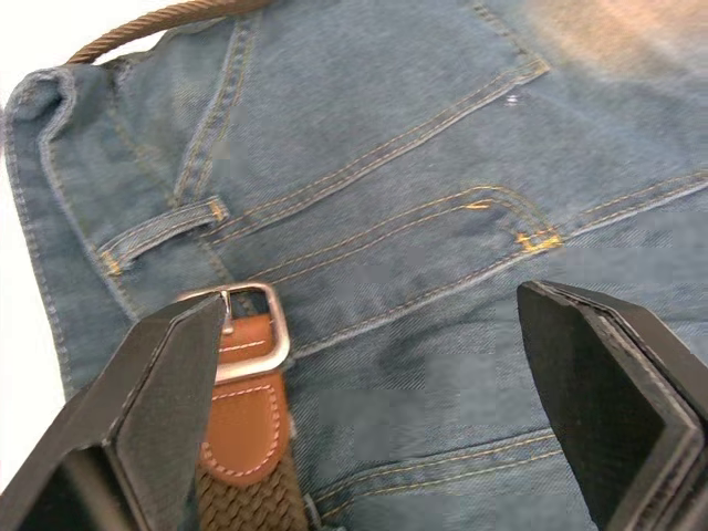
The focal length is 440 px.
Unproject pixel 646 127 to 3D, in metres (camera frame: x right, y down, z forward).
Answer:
(0.147, -0.066, 0.212)

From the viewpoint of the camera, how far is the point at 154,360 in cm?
6.7

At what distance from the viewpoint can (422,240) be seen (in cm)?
18.6

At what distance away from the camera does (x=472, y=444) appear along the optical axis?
0.15m

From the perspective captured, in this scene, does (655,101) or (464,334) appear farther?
(655,101)

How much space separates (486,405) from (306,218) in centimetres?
10.6

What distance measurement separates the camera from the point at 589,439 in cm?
7.2

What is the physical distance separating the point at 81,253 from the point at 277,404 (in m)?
0.11

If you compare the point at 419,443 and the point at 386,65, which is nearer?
the point at 419,443

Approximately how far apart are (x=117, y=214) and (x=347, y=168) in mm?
103

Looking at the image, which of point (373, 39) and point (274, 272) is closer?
point (274, 272)

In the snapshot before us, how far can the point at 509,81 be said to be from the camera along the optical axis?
217mm

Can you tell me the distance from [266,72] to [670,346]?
0.703 feet

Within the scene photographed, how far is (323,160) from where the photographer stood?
0.20 meters

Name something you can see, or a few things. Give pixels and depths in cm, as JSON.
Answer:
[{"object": "buckle", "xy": [253, 329], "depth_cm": 14.7}]

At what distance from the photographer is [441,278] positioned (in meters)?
0.18

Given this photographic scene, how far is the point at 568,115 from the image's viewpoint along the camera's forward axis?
21.2cm

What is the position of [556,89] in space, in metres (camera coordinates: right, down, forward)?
(0.104, -0.087, 0.218)
